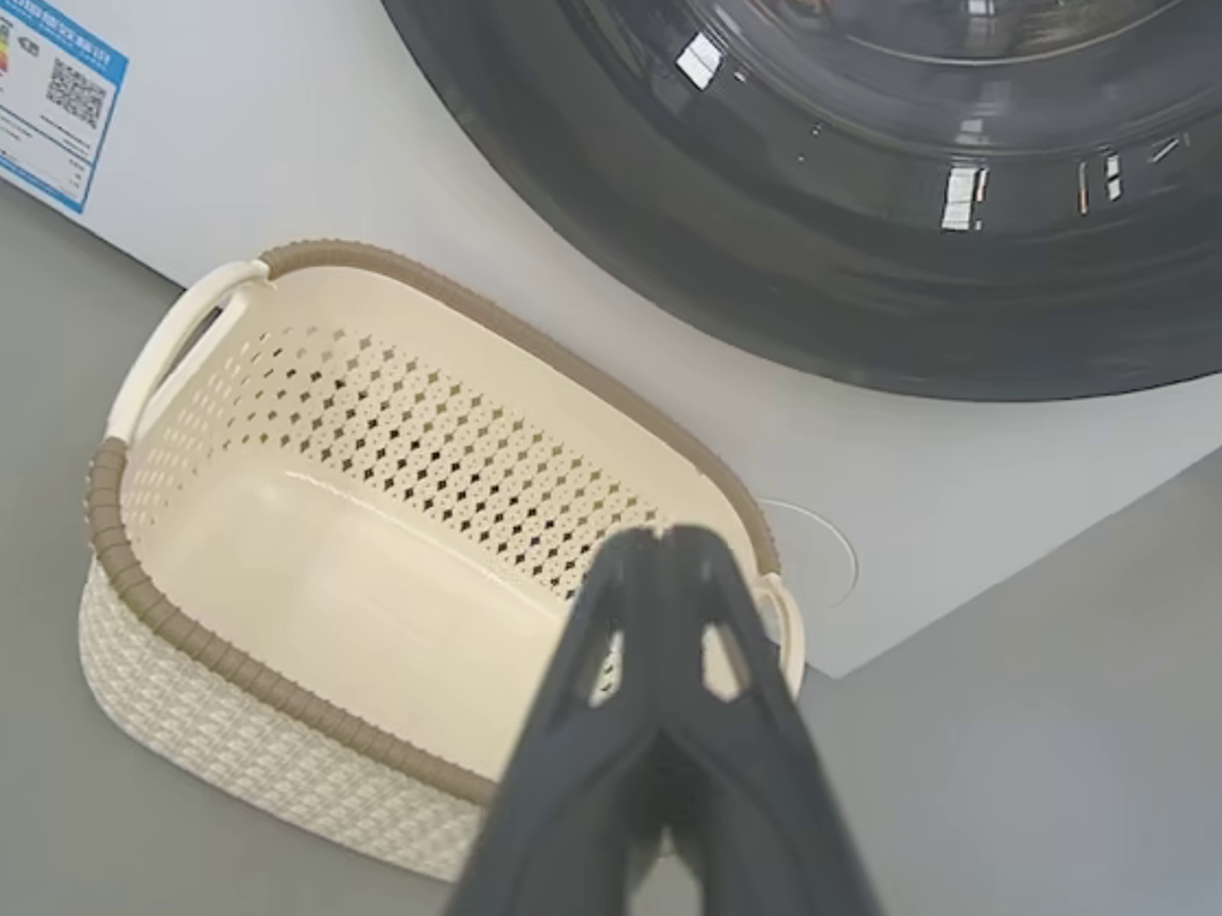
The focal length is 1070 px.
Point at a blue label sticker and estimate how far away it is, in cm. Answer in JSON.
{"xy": [47, 66], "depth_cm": 47.7}
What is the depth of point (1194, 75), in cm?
38.9
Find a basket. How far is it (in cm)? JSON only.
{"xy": [377, 464], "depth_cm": 55.9}
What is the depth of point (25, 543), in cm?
45.1
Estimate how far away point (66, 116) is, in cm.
49.4
